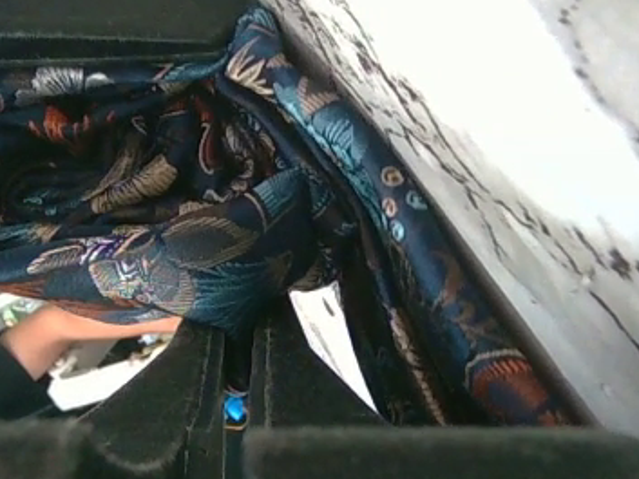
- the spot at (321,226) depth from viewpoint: 11.9 centimetres
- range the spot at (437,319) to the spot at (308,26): 4.8 centimetres
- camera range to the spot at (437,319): 9.6 centimetres
